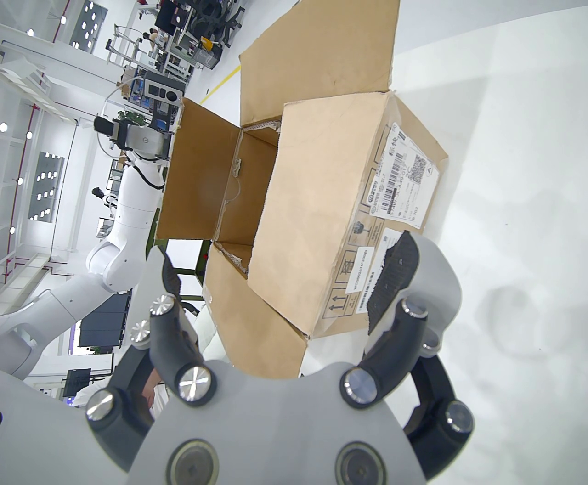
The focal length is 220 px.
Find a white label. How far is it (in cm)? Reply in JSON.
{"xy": [358, 277], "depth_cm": 22.1}
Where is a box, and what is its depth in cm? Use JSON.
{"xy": [292, 267], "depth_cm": 23.3}
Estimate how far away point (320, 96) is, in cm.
23.1
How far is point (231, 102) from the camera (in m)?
2.85
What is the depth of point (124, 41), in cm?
436.6
